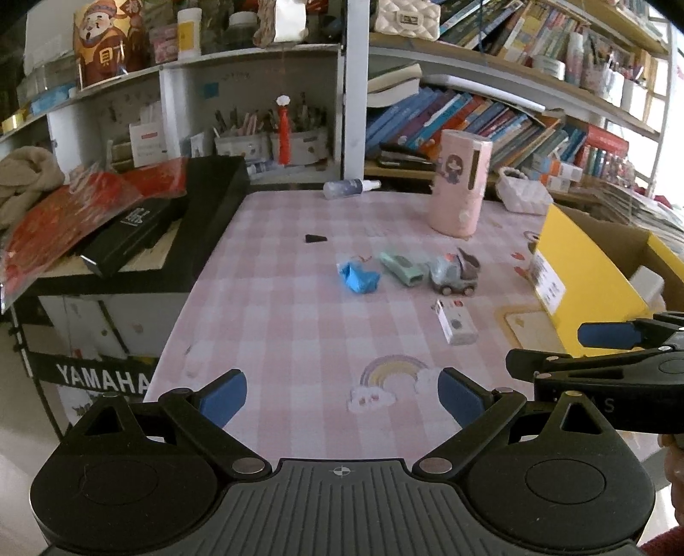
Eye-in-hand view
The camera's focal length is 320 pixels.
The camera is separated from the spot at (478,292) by 38 cm.
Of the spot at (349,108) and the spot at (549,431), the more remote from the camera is the spot at (349,108).
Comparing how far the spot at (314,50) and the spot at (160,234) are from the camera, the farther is the spot at (314,50).
